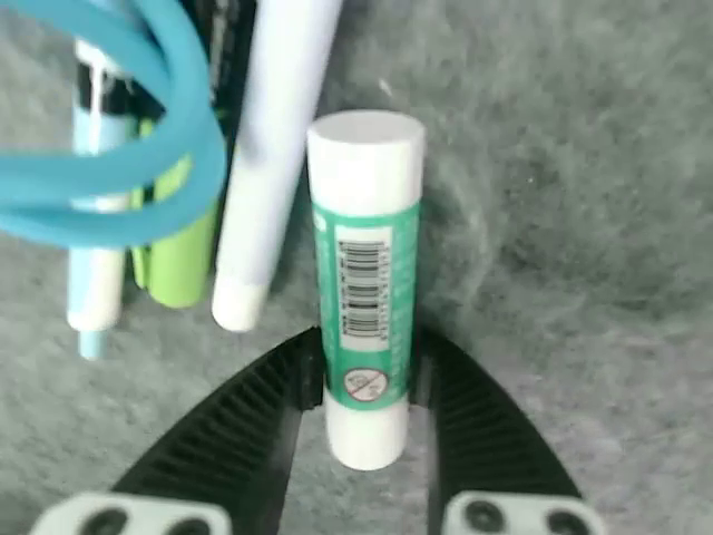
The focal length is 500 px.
### I need to know if the point at (464,173) is closer than 200 millimetres to the camera.
yes

### What depth does the camera see the green marker located at (177,251) at? Answer in mm.
approx. 101 millimetres

### Give me the depth of the white glue stick located at (365,279). Answer in mm.
approx. 94 millimetres

### What is the depth value of the point at (683,31)? Answer in mm.
approx. 83 millimetres

### For this image, determine the depth of the white pen located at (266,145). Answer in mm.
approx. 87 millimetres

### Guess how far the light blue pen located at (95,268) is from the lens. Answer in mm.
approx. 104 millimetres

### I want the one farther from the camera, the point at (529,366) or the point at (476,41).
the point at (529,366)

### Depth reading at the point at (586,373)? Answer in mm.
approx. 125 millimetres

